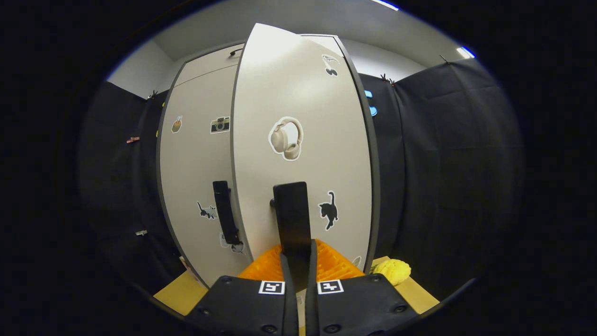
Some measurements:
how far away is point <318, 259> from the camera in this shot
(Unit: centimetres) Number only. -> 9.3
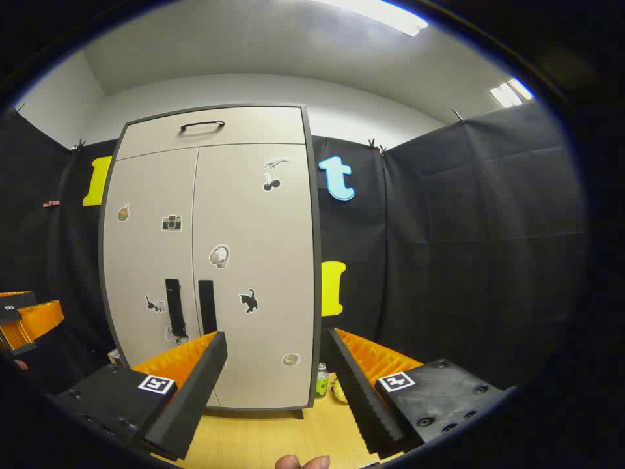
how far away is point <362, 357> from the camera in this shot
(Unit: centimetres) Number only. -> 9.3
